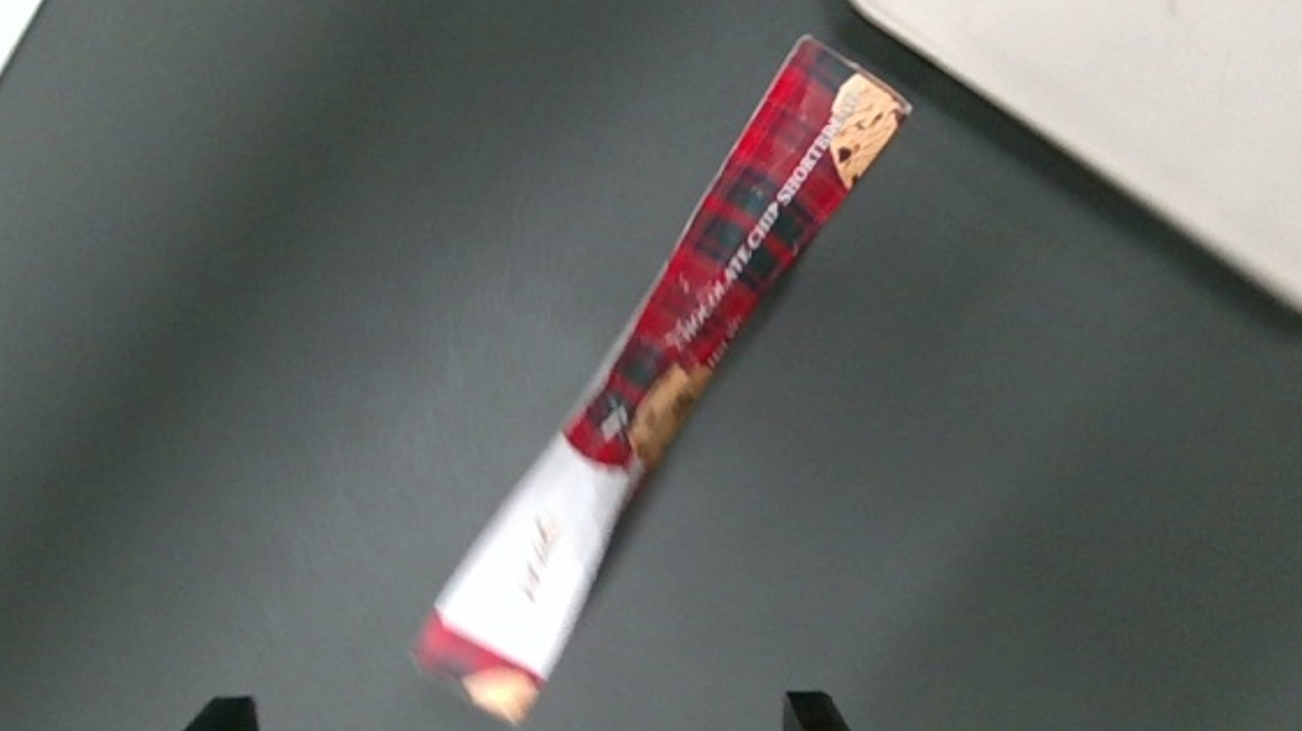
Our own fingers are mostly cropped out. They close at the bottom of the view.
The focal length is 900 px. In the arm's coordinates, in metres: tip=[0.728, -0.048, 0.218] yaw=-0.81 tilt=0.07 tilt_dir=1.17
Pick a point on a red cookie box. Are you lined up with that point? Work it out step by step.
Red cookie box: at (678, 364)
Where the gripper would land: (550, 538)
Offset right in the picture: about 0.040 m
Offset up in the picture: about 0.054 m
Picture right, in the arm's axes = (cos(yaw), sin(yaw)) = (cos(-0.81), sin(-0.81)) = (0.689, -0.724)
Picture up, in the arm's axes = (-sin(yaw), cos(yaw)) = (0.724, 0.689)
Move = offset right * picture right + offset up * picture up = 0.040 * (0.689, -0.724) + 0.054 * (0.724, 0.689) = (0.067, 0.008) m
Goal = tip + move = (0.728, -0.048) + (0.067, 0.008) = (0.795, -0.040) m
Length of the move = sqrt(0.067^2 + 0.008^2) = 0.067 m
Lined up (within 0.02 m)? 0.067 >= 0.02, so no
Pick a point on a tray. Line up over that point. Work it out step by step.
Tray: at (1129, 5)
Where the gripper would land: (550, 538)
Offset right in the picture: about 0.218 m
Offset up in the picture: about 0.185 m
Picture right, in the arm's axes = (cos(yaw), sin(yaw)) = (cos(-0.81), sin(-0.81)) = (0.689, -0.724)
Picture up, in the arm's axes = (-sin(yaw), cos(yaw)) = (0.724, 0.689)
Move = offset right * picture right + offset up * picture up = 0.218 * (0.689, -0.724) + 0.185 * (0.724, 0.689) = (0.284, -0.030) m
Goal = tip + move = (0.728, -0.048) + (0.284, -0.030) = (1.012, -0.078) m
Length of the move = sqrt(0.284^2 + (-0.030)^2) = 0.286 m
Already lined up (within 0.02 m)? 0.286 >= 0.02, so no
